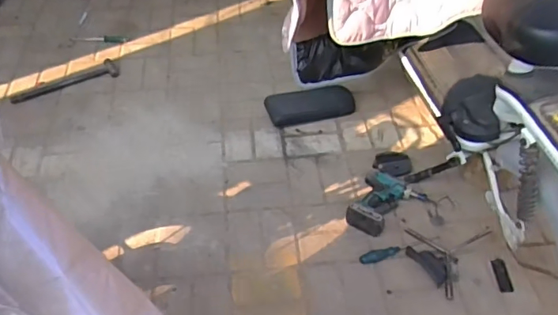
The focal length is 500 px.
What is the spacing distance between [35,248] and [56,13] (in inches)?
75.93

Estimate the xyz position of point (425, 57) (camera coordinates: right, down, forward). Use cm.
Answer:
(43.4, -29.6, 148.3)

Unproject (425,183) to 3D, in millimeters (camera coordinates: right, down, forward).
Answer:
(422, 74, 1444)

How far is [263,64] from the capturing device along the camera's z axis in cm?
186.4

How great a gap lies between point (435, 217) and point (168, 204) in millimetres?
762

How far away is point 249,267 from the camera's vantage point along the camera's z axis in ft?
4.381

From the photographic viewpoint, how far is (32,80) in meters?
1.835

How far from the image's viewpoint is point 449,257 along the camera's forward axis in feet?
4.300

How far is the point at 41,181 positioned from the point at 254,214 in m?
0.651

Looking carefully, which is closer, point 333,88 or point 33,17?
point 333,88

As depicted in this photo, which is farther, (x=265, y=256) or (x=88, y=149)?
(x=88, y=149)

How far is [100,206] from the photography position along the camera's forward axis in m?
1.440

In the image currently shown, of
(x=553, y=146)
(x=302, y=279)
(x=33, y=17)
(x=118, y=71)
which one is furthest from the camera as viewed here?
(x=33, y=17)

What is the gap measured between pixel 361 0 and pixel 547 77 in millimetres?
460

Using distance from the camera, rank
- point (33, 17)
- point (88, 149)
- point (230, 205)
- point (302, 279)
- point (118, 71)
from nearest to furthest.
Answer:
1. point (302, 279)
2. point (230, 205)
3. point (88, 149)
4. point (118, 71)
5. point (33, 17)

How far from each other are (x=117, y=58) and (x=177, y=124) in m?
0.433

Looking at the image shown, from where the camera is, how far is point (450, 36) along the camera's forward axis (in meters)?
1.527

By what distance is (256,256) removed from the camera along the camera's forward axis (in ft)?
4.443

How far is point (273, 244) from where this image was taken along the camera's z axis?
1.382m

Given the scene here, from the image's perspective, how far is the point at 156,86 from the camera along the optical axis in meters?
1.821

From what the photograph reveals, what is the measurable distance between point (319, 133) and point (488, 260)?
2.086ft

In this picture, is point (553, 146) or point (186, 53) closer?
point (553, 146)

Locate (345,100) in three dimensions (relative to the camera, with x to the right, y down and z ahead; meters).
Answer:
(0.229, -0.197, 1.723)
